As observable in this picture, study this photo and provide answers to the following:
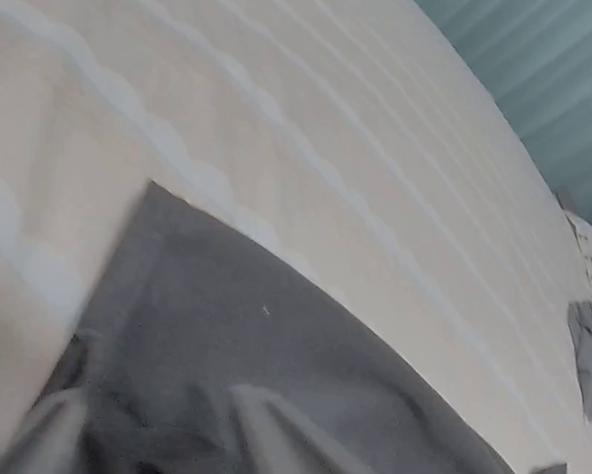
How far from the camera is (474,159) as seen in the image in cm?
54.2

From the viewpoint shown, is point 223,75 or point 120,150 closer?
point 120,150

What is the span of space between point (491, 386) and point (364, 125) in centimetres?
22.9

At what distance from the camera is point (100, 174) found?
12.3 centimetres

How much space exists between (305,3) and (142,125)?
285 millimetres

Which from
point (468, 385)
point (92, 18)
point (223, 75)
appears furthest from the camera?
point (468, 385)

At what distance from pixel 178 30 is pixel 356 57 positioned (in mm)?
229

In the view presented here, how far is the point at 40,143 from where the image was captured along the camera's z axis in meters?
0.11

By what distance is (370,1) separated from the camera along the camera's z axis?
1.854ft

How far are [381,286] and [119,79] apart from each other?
180mm

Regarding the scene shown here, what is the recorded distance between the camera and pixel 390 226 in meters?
0.27

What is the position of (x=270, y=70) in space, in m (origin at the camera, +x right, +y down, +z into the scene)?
(-0.013, -0.107, 0.237)

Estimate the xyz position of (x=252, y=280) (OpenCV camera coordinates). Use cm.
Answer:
(-1.6, 1.7, 14.7)

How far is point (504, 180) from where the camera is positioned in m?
0.66

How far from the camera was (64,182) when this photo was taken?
11.1 centimetres

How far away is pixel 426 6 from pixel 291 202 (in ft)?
4.96

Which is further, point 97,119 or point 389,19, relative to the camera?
point 389,19

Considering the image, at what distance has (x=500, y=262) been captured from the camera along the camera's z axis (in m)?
0.43

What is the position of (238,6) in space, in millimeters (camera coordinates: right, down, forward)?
(-34, -169, 251)

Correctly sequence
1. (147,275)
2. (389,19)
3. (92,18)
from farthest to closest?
(389,19) > (92,18) > (147,275)

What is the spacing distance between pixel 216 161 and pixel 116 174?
0.05m

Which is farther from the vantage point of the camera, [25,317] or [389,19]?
[389,19]

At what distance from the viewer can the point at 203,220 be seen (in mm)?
146
